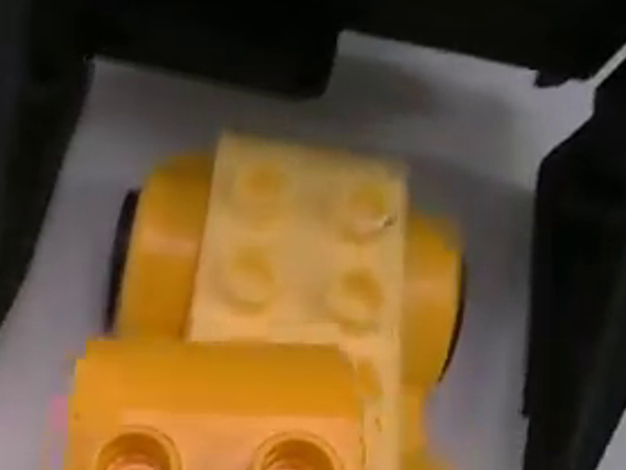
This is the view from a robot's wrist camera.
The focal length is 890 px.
As far as I can tell, the surface at (613, 50) is 165 millimeters from the camera.
Measured in 3D, the distance from the surface at (68, 59) to the surface at (367, 39) is 87 millimeters.
In camera coordinates, the surface at (584, 288) has a depth of 153 millimeters.
The actual distance between the surface at (125, 129) and the surface at (80, 89) is close to 18 millimeters.
The camera sees the surface at (80, 89) at a depth of 177 millimeters.
The surface at (35, 328) sits 162 millimeters from the camera.
Between the surface at (68, 59) and the surface at (125, 129), the nearer to the camera turns out to be the surface at (68, 59).
The surface at (367, 39) has a depth from the camera of 225 millimeters.
